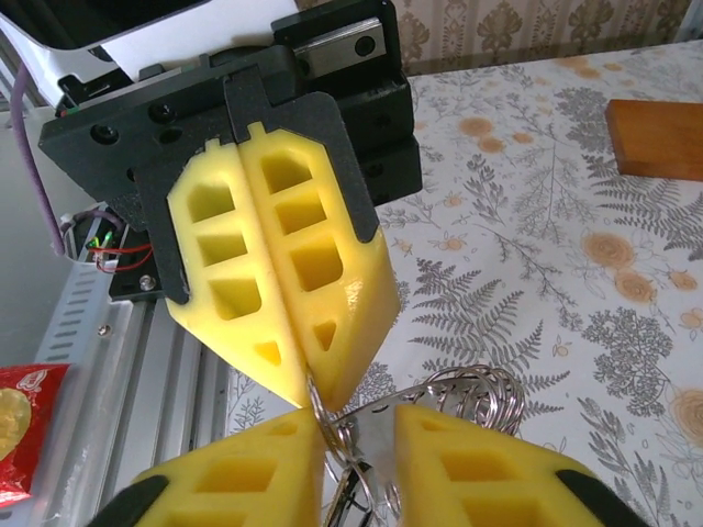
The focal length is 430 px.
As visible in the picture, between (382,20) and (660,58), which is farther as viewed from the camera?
(660,58)

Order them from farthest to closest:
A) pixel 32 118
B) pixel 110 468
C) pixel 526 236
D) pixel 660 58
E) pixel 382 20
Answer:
1. pixel 660 58
2. pixel 32 118
3. pixel 526 236
4. pixel 110 468
5. pixel 382 20

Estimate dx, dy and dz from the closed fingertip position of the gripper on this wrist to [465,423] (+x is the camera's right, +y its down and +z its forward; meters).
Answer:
(0.019, -0.006, -0.014)

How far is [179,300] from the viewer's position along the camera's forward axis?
9.4 centimetres

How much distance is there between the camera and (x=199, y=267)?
95 millimetres

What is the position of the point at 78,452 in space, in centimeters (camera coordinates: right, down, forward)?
(-18.3, 12.6, 28.2)

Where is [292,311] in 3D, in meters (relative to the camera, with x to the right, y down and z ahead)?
(-0.013, 0.010, 0.092)

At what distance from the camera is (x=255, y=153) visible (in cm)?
10.1

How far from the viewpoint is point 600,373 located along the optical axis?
0.957 feet

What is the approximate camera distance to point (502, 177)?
438 millimetres

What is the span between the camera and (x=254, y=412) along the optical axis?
0.293 metres

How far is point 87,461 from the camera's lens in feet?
0.910

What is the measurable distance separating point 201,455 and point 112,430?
27.5cm

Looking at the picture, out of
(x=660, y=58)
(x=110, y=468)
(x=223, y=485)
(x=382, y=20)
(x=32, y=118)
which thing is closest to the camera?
(x=223, y=485)

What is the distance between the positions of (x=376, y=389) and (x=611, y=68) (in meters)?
0.553

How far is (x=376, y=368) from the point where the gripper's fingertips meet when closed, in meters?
0.219

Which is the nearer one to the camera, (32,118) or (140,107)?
(140,107)

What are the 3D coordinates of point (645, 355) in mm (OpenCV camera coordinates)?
(204, 65, 298)

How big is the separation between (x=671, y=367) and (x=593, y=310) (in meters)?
0.061

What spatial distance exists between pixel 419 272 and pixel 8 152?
54.8cm

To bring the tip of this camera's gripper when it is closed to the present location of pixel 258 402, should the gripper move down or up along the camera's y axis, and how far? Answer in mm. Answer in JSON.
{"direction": "down", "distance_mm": 61}

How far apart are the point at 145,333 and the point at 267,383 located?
297 mm

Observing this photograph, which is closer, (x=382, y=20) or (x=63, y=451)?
(x=382, y=20)

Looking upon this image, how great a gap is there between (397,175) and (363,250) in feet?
0.214

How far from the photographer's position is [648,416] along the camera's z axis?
271 millimetres

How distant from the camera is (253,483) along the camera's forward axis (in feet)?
0.235

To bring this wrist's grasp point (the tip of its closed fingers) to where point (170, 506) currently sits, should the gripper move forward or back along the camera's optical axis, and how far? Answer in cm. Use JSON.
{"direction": "back", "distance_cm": 3.6}
